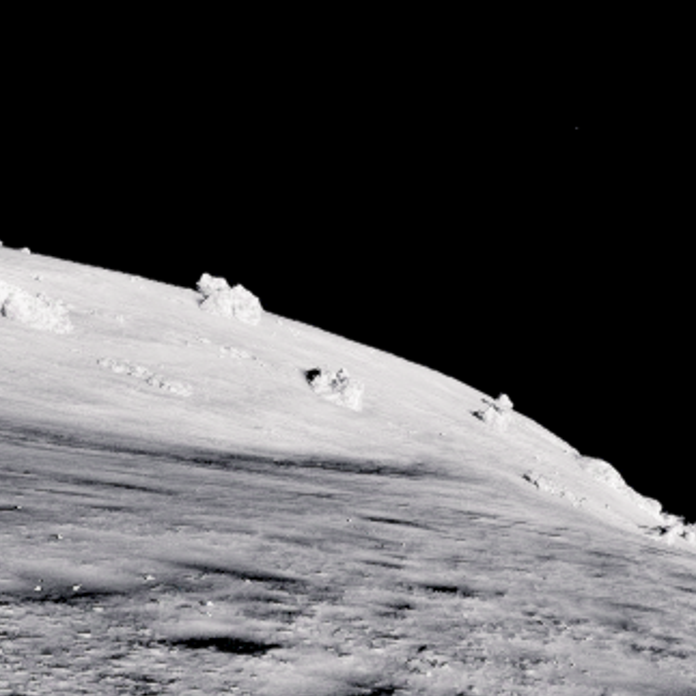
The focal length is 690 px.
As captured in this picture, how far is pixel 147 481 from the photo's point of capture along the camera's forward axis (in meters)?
12.6

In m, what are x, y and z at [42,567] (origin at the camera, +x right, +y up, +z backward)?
(-2.16, -1.64, -5.26)

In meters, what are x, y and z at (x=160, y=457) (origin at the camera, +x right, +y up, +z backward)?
(-4.86, -3.13, -19.47)

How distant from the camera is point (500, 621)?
632 cm

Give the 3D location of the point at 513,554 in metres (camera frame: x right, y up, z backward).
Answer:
(2.93, -3.69, -11.53)

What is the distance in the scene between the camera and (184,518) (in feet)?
28.9

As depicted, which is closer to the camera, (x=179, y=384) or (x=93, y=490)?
(x=93, y=490)

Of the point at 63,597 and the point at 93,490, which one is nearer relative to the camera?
the point at 63,597

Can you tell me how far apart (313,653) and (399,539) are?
6.36m

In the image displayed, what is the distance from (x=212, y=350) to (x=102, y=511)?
2348 inches

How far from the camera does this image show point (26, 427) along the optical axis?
77.4ft

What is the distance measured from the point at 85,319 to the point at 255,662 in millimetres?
62693

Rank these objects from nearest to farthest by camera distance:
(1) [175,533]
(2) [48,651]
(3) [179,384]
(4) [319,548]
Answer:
(2) [48,651] < (1) [175,533] < (4) [319,548] < (3) [179,384]

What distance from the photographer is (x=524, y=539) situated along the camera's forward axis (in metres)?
14.4

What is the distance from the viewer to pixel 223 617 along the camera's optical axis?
4.85m

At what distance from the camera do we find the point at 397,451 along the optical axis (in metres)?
52.9

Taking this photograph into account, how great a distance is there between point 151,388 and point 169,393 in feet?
3.53

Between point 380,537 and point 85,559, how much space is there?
17.9 feet

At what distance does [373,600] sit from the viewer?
244 inches

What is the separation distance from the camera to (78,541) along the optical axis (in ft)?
20.9

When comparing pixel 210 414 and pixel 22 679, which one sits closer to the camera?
pixel 22 679

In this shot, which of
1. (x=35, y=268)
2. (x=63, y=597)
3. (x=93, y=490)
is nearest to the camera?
(x=63, y=597)

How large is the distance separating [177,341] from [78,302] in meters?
9.31
